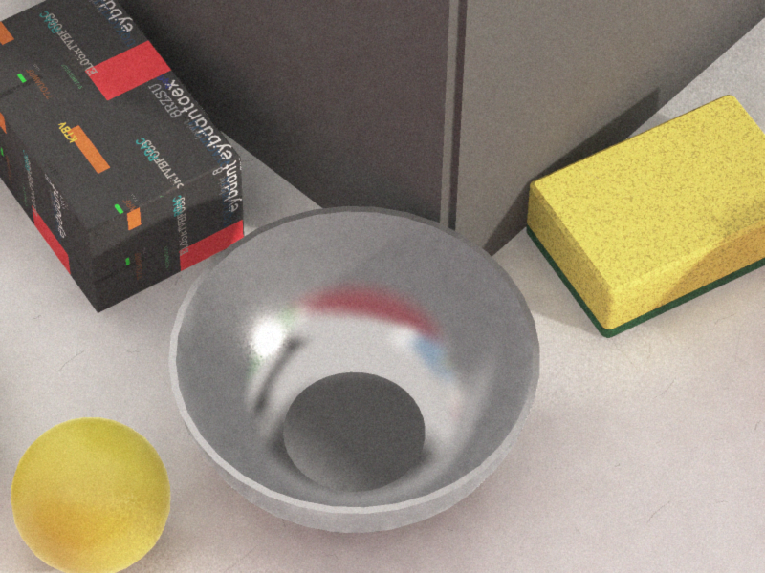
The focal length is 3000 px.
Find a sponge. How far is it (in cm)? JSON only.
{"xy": [656, 216], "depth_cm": 133.9}
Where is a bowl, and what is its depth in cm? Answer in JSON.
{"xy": [354, 367], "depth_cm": 132.9}
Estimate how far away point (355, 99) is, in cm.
129.8
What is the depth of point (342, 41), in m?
1.274
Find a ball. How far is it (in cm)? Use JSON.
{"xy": [90, 496], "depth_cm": 122.1}
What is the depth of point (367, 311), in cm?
133.0
